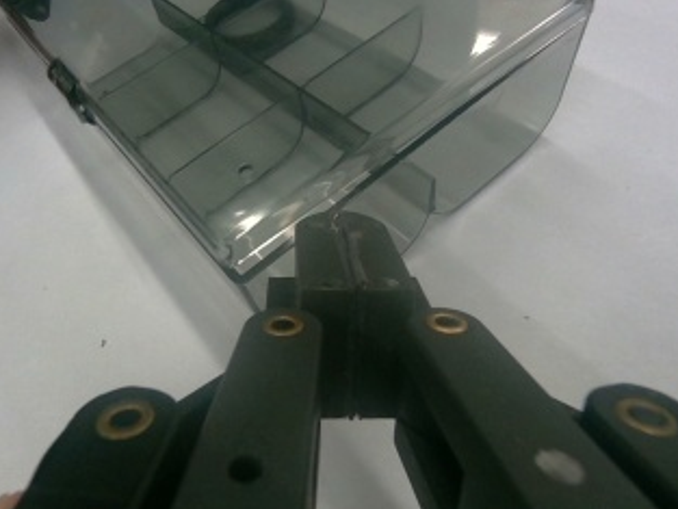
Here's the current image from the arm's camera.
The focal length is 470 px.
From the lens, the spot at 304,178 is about 169 mm away.
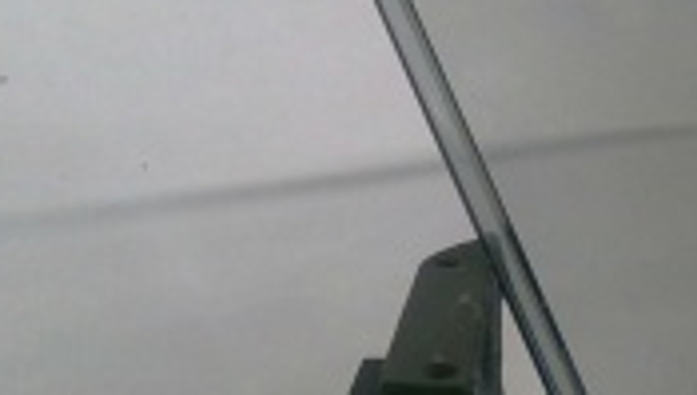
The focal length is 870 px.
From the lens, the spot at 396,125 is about 197 mm away.
